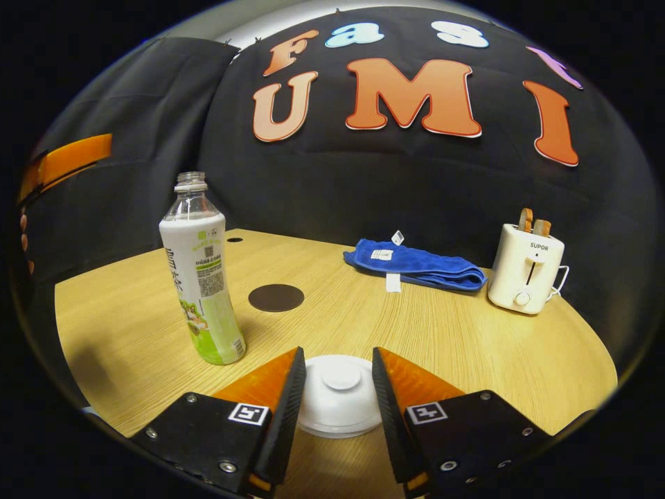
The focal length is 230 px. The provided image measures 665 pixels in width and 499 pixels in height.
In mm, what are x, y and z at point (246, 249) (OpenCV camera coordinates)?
(-253, -2, 621)

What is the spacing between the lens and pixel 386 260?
1.685 ft

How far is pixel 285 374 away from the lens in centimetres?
10.4

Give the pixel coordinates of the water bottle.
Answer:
[199, 272]

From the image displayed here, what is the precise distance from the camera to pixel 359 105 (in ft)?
1.702

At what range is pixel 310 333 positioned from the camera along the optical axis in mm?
268

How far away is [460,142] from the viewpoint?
428 millimetres

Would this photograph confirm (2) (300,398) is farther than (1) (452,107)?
No

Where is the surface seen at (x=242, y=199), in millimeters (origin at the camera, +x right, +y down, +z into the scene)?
(-372, -232, 841)

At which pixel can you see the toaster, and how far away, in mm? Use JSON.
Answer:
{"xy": [526, 267], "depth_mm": 267}

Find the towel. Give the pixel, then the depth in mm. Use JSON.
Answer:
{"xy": [417, 265], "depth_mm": 468}

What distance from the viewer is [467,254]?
0.526 metres

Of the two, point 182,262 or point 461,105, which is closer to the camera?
point 182,262

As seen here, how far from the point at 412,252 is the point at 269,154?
24.18 inches

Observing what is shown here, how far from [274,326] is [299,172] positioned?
0.571 meters

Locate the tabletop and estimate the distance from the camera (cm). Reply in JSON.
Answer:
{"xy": [445, 333], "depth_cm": 26.4}

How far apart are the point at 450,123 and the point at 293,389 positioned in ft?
2.098

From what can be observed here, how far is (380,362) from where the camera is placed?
0.119m

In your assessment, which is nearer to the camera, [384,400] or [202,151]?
[384,400]

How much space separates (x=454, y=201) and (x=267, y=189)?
619 millimetres

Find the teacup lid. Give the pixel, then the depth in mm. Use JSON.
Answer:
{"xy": [339, 395], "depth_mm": 107}

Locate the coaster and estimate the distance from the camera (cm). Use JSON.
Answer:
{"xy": [276, 297], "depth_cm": 35.7}

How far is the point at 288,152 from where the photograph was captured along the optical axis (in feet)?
2.222
